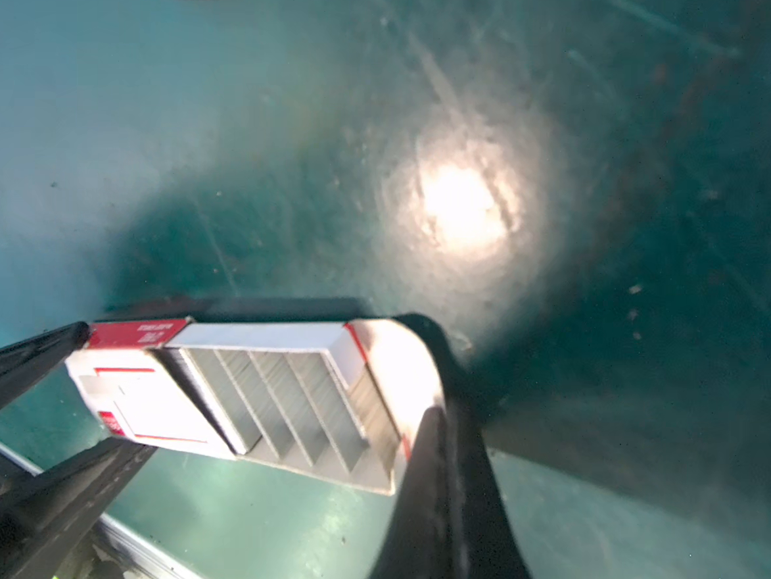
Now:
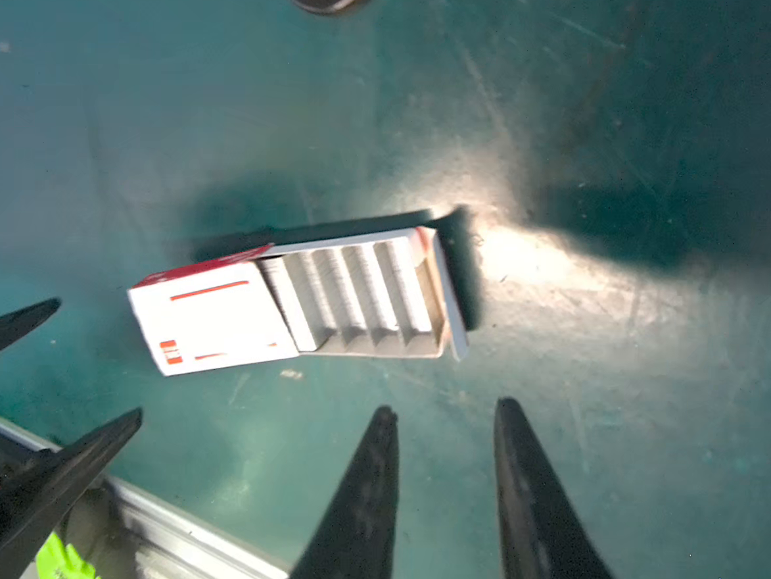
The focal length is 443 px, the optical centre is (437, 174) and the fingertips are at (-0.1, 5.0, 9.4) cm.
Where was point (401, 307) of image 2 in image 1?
[337, 426]
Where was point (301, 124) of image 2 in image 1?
[199, 159]
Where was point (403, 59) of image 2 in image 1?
[327, 67]
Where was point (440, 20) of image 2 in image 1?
out of view
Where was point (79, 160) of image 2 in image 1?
out of view
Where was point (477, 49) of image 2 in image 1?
[447, 52]
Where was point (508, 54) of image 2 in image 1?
[502, 62]
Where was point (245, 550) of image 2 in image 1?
out of view
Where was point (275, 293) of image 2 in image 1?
[195, 389]
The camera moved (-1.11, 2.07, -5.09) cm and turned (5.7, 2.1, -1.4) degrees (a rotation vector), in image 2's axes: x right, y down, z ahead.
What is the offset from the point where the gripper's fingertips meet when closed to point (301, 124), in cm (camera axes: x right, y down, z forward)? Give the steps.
Same point in image 1: (199, 159)
Lens distortion: small
With the camera's turn undone = (199, 159) rotated by (-5.7, -2.1, 1.4) degrees = (177, 197)
Shift in x = 177 - 301 = -124 px
Pixels from centre = 177 - 437 = -260 px
Depth = (focal length * move right - pixels from centre * move ahead) / shift = (443 * (-1.11) - (-260) * (-5.09)) / (-124) = (-491.73 - 1323.4) / (-124) = -1815.13 / (-124) = 14.6 cm
Right of the camera = (x - centre x) * depth / focal length = (301 - 437) * 14.6 / 443 = -4.5 cm
Down from the camera = (y - centre y) * depth / focal length = (124 - 174) * 14.6 / 443 = -1.6 cm
From the fingertips = (right, down, depth) - fingertips = (-4.5, -1.6, 14.6) - (-0.1, 5.0, 9.4) = (-4.4, -6.6, 5.2) cm
Between the fingers? no
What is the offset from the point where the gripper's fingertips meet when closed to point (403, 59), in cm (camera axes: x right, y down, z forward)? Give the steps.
Same point in image 1: (327, 67)
Lens distortion: small
With the camera's turn undone = (327, 67) rotated by (-5.7, -2.1, 1.4) degrees = (314, 109)
Shift in x = 314 - 403 = -89 px
Pixels from centre = 314 - 437 = -123 px
Depth = (focal length * move right - pixels from centre * move ahead) / shift = (443 * (-1.11) - (-123) * (-5.09)) / (-89) = (-491.73 - 626.07) / (-89) = -1117.8 / (-89) = 12.6 cm
Right of the camera: about -1.0 cm
Down from the camera: about -3.1 cm
From the fingertips = (right, down, depth) - fingertips = (-1.0, -3.1, 12.6) - (-0.1, 5.0, 9.4) = (-0.9, -8.1, 3.2) cm
Between the fingers? no
